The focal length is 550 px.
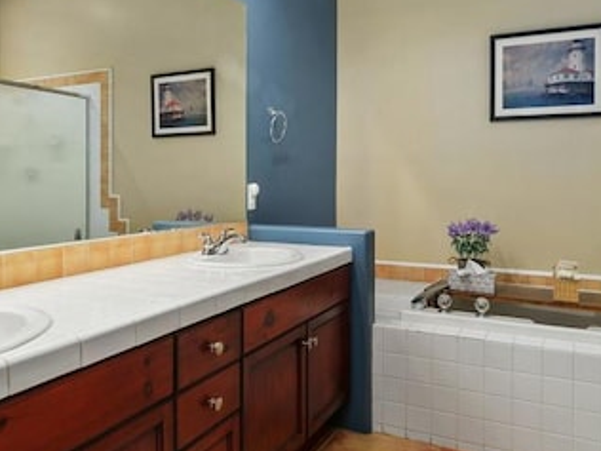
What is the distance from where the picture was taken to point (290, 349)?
6.27 ft

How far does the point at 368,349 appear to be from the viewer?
2456mm

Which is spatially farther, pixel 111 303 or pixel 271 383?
pixel 271 383

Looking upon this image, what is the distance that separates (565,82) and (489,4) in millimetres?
577

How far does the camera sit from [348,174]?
333cm

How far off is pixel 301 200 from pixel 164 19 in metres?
1.25

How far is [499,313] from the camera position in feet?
8.57

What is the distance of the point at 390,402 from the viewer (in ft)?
8.16

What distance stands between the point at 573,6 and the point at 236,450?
101 inches

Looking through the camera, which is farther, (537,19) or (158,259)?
(537,19)

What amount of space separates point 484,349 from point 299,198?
1.17 meters

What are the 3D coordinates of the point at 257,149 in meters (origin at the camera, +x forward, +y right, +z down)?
(2.53, -0.20, -0.36)

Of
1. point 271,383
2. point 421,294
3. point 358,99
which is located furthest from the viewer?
point 358,99

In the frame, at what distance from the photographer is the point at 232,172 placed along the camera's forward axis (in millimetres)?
2393

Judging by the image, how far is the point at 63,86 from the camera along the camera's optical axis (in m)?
1.68

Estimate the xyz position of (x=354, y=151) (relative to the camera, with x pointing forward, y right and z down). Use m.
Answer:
(3.30, 0.33, -0.46)

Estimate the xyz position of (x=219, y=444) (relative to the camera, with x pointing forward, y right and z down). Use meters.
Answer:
(1.56, -0.22, 0.59)

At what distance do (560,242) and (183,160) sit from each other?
6.39 feet

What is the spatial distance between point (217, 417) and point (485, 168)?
6.79 feet

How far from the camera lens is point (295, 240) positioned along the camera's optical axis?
2.50 metres

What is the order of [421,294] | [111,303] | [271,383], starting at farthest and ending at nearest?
[421,294], [271,383], [111,303]

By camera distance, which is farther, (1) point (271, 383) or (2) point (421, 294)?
(2) point (421, 294)

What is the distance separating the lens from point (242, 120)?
2.40 metres
